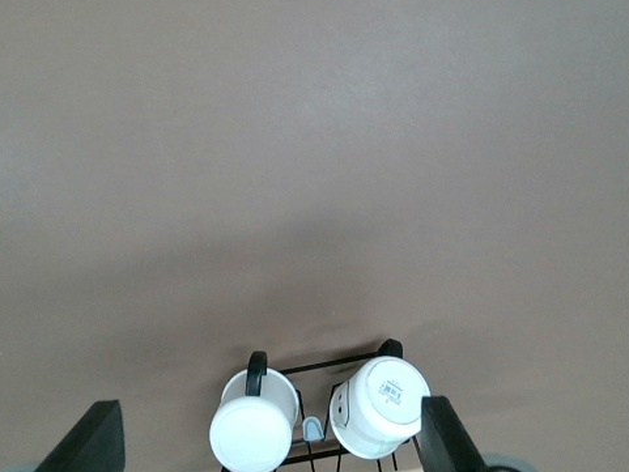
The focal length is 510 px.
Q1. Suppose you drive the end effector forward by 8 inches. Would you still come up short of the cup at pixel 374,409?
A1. yes

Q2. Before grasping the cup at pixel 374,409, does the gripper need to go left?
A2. no

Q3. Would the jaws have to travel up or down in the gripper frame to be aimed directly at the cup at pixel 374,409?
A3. down

